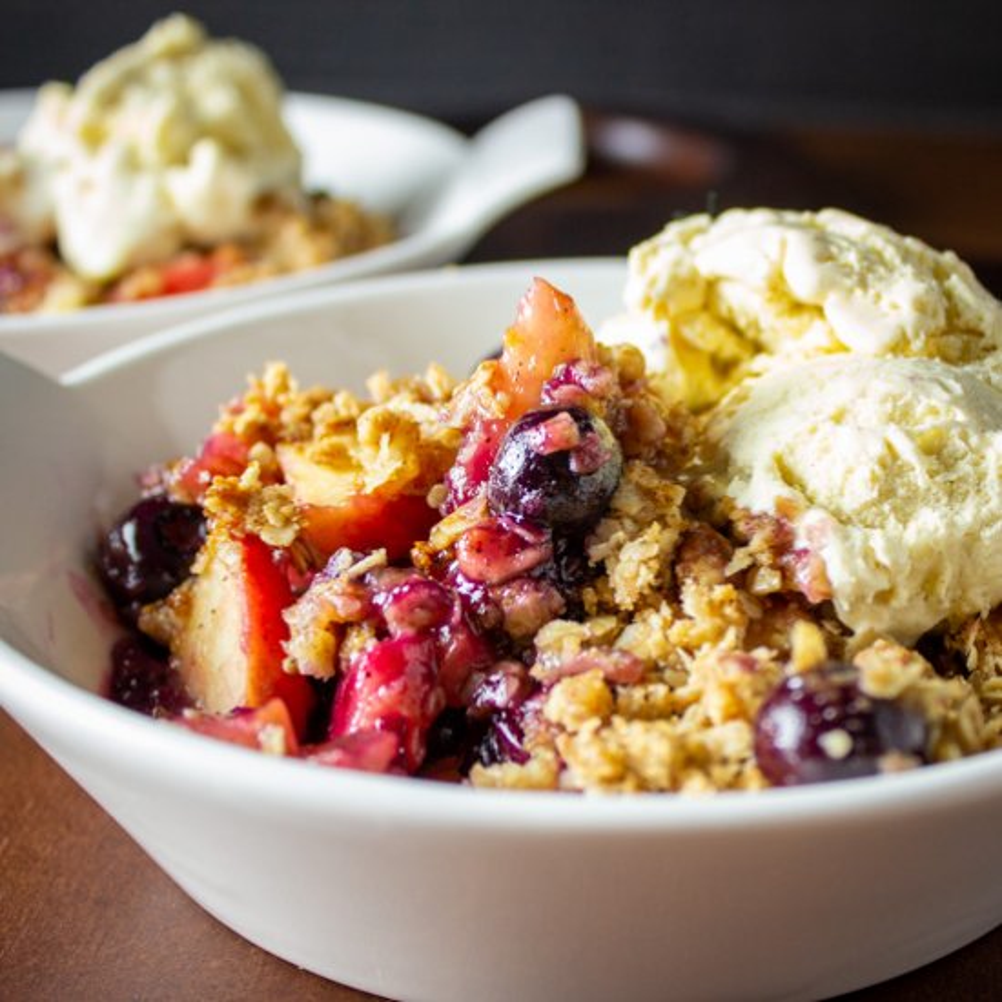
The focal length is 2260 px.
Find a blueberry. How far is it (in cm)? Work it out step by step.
Location: (831, 729)
Opposite edges: (755, 733), (926, 724)
Size in pixels = sqrt((926 - 755)**2 + (733 - 724)**2) = 171 px
Actual size ~ 1.6 cm
Depth = focal length * actual size / size in pixels = 2260 * 1.6 / 171 = 21.1 cm
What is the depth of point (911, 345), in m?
0.262
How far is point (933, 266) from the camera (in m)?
0.274
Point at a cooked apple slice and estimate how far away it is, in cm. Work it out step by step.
Location: (239, 631)
Opposite edges: (224, 531), (246, 705)
Size in pixels = sqrt((246 - 224)**2 + (705 - 531)**2) = 175 px
Actual size ~ 2.0 cm
Depth = focal length * actual size / size in pixels = 2260 * 2.0 / 175 = 25.8 cm
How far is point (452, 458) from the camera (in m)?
0.256
